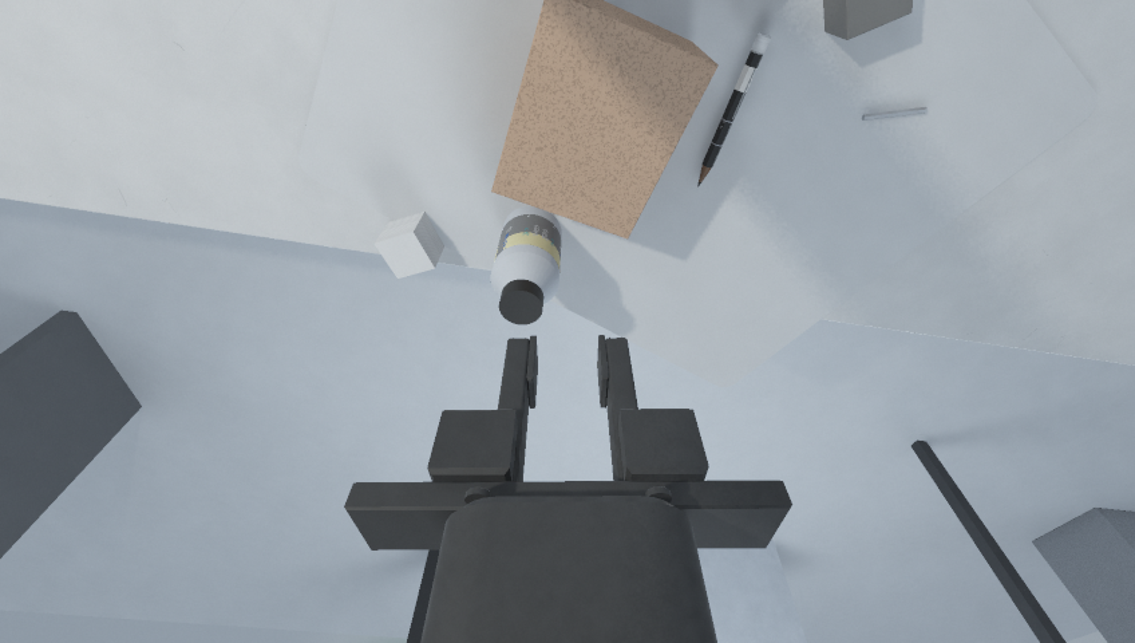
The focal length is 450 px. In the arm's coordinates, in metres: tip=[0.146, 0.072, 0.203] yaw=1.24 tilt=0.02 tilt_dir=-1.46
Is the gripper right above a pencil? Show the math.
Pencil: pixel (735, 103)
Going straight down, the gripper lands at: (572, 146)
Gap right in the image ≈ 0.112 m
Gap up in the image ≈ 0.007 m
Image right, in the arm's axes = (cos(yaw), sin(yaw)) = (cos(1.24), sin(1.24)) = (0.325, 0.946)
Image up, in the arm's axes = (-sin(yaw), cos(yaw)) = (-0.946, 0.325)
Move = gap right × image right + gap up × image up = 0.112 × (0.325, 0.946) + 0.007 × (-0.946, 0.325) = (0.030, 0.108) m
Goal = tip + move = (0.146, 0.072) + (0.030, 0.108) = (0.176, 0.180) m
Length of the move = √(0.030² + 0.108²) = 0.112 m
Lined up (within 0.02 m)? 0.112 ≥ 0.02, so no
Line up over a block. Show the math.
Block: pixel (410, 245)
Going straight down, the gripper lands at: (572, 146)
Gap right in the image ≈ -0.127 m
Gap up in the image ≈ -0.091 m
Image right, in the arm's axes = (cos(yaw), sin(yaw)) = (cos(1.24), sin(1.24)) = (0.325, 0.946)
Image up, in the arm's axes = (-sin(yaw), cos(yaw)) = (-0.946, 0.325)
Move = gap right × image right + gap up × image up = -0.127 × (0.325, 0.946) + (-0.091) × (-0.946, 0.325) = (0.045, -0.150) m
Goal = tip + move = (0.146, 0.072) + (0.045, -0.150) = (0.191, -0.078) m
Length of the move = √(0.045² + (-0.150)²) = 0.157 m
Lined up before the move (within 0.02 m)? 0.157 ≥ 0.02, so no
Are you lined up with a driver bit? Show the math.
Driver bit: pixel (894, 113)
Going straight down, the gripper lands at: (572, 146)
Gap right in the image ≈ 0.226 m
Gap up in the image ≈ 0.000 m
Image right, in the arm's axes = (cos(yaw), sin(yaw)) = (cos(1.24), sin(1.24)) = (0.325, 0.946)
Image up, in the arm's axes = (-sin(yaw), cos(yaw)) = (-0.946, 0.325)
Move = gap right × image right + gap up × image up = 0.226 × (0.325, 0.946) + 0.000 × (-0.946, 0.325) = (0.073, 0.214) m
Goal = tip + move = (0.146, 0.072) + (0.073, 0.214) = (0.219, 0.286) m
Length of the move = √(0.073² + 0.214²) = 0.226 m
Lined up (within 0.02 m)? 0.226 ≥ 0.02, so no
